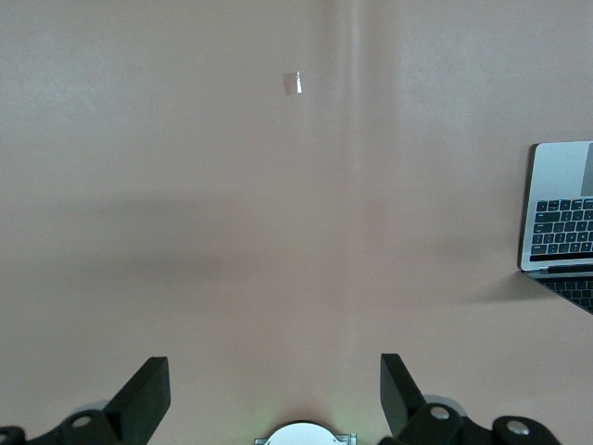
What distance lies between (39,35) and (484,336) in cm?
84.0

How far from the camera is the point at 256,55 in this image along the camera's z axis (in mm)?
506

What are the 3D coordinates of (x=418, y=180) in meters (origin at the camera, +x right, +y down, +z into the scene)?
(0.186, -0.072, 0.560)

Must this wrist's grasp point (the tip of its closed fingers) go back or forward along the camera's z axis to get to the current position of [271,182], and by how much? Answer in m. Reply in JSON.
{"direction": "forward", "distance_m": 0.390}

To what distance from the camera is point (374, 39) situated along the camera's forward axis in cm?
50.4

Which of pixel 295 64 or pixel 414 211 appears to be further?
pixel 414 211

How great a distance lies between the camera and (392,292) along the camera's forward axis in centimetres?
60.9

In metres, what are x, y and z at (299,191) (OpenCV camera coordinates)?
(0.001, -0.054, 0.559)

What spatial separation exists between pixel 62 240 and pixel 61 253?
2.3 cm

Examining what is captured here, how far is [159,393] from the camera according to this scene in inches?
5.53

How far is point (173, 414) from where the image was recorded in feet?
2.179

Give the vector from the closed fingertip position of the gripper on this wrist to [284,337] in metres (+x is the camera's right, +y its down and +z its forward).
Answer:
(-0.015, 0.132, 0.462)

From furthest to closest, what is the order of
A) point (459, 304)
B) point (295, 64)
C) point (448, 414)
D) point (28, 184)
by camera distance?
point (459, 304), point (28, 184), point (295, 64), point (448, 414)

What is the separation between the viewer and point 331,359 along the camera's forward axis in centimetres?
64.0

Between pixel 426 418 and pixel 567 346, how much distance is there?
726 mm

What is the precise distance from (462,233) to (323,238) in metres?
0.228

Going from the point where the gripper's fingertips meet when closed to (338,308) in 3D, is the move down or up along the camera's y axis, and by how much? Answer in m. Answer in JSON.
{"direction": "down", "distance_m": 0.077}

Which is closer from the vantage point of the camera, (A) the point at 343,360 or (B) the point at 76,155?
(B) the point at 76,155

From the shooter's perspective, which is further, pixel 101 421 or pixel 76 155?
pixel 76 155

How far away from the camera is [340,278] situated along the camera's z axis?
600 mm

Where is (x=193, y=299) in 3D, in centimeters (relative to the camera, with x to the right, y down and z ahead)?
(-17.9, 12.3, 60.3)

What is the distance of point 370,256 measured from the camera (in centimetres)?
59.0

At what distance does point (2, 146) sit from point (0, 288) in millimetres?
235

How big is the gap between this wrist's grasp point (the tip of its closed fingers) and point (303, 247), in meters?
0.420

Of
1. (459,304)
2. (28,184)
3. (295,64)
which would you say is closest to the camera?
(295,64)

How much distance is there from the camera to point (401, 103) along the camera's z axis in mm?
528

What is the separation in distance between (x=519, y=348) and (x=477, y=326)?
9.5 cm
